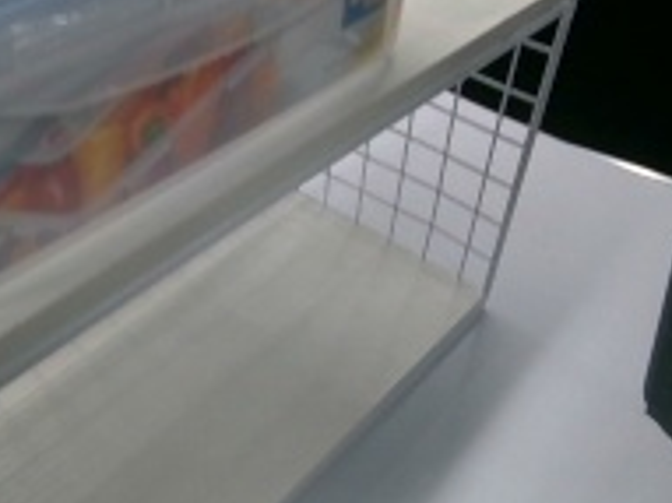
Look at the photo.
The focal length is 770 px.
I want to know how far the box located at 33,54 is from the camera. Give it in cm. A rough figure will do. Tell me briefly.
Close to 14 centimeters.
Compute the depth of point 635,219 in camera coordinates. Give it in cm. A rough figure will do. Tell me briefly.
Around 55 centimeters.
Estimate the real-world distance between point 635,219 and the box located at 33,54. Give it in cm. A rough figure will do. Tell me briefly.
About 48 centimeters apart.
